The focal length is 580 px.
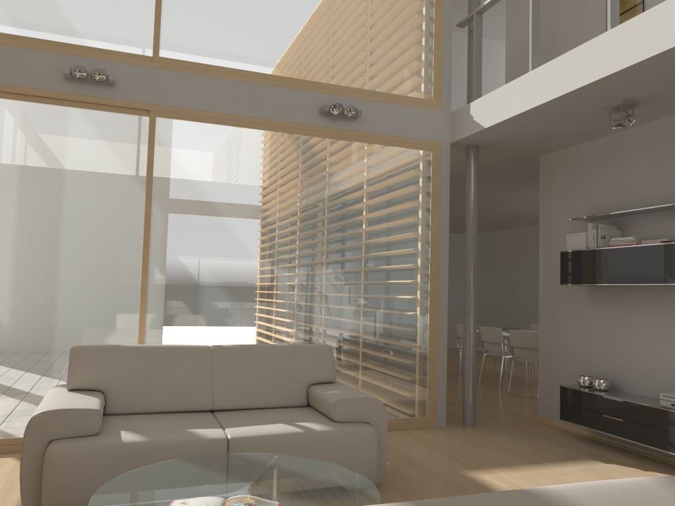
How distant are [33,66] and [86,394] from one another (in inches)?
101

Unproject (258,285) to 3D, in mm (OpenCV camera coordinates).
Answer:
(-665, 275, 4932)

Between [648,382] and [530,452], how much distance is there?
112 cm

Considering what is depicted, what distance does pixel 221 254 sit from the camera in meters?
4.84

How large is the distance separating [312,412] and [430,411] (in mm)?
1894

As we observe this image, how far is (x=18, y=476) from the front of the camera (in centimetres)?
373

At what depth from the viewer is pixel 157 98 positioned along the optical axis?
4725mm

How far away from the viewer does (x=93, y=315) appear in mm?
4497

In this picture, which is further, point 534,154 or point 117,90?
point 534,154

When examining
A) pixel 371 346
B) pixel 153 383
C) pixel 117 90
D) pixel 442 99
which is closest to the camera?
pixel 153 383

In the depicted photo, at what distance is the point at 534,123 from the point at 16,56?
4126 mm

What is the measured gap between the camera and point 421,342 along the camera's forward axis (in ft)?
17.8

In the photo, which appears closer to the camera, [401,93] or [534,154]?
[401,93]

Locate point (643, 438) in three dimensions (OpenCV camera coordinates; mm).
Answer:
(2289, 1390, 4379)

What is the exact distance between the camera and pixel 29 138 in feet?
14.5

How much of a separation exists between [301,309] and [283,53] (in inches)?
88.4

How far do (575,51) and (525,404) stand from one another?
4.16m

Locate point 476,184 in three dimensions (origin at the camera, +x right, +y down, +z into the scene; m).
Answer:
(1.35, -0.66, 5.67)

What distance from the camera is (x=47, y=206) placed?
4.43m

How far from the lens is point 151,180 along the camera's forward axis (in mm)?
4674

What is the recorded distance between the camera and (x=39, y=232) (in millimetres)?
4396

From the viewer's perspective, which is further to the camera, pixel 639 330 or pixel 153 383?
pixel 639 330

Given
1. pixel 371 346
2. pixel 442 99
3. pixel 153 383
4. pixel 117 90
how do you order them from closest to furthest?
pixel 153 383 → pixel 117 90 → pixel 371 346 → pixel 442 99
